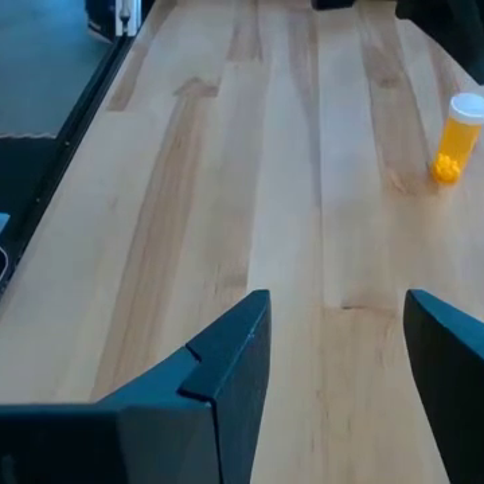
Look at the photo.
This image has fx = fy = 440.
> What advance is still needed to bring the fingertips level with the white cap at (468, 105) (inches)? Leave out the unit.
7.8
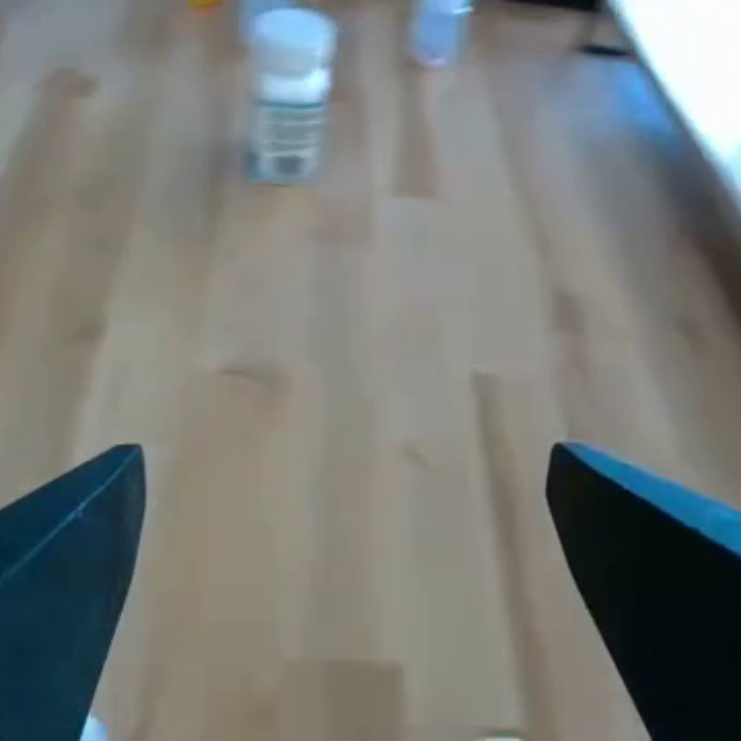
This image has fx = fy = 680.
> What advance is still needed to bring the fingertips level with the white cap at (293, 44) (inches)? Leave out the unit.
10.9
